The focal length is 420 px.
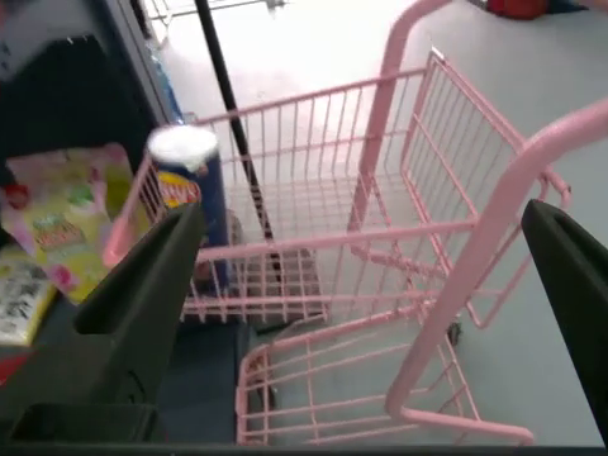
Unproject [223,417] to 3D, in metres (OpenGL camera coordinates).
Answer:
(-0.178, -0.418, -0.922)

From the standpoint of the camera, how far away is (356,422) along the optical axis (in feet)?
3.042

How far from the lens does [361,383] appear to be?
101.3 centimetres

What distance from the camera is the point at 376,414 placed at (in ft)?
3.110

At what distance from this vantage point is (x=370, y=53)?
2.758 m

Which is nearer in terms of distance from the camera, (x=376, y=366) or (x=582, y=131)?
(x=582, y=131)

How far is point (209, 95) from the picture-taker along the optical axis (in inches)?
102.74

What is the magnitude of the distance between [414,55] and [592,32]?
3.833ft

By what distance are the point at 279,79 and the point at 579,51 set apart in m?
1.858

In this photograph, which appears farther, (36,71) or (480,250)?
(36,71)

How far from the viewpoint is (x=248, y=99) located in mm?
2501

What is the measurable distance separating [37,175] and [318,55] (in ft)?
8.205

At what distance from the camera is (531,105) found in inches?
81.42

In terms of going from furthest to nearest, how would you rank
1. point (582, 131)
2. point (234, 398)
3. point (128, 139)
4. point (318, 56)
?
point (318, 56), point (234, 398), point (128, 139), point (582, 131)

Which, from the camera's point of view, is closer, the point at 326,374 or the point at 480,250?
the point at 480,250

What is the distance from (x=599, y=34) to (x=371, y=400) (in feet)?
9.470

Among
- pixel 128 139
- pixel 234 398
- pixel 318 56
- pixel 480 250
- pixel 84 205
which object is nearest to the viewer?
pixel 480 250

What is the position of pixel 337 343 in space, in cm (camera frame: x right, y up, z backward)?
(8.7, -30.9, -109.6)

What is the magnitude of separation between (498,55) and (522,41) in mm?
266

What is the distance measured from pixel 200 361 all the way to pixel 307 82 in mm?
1996

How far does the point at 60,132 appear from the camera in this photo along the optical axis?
73.5cm

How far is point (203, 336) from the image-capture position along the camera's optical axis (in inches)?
41.75

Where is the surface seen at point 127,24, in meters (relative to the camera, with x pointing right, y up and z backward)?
(-0.281, 0.324, -0.675)
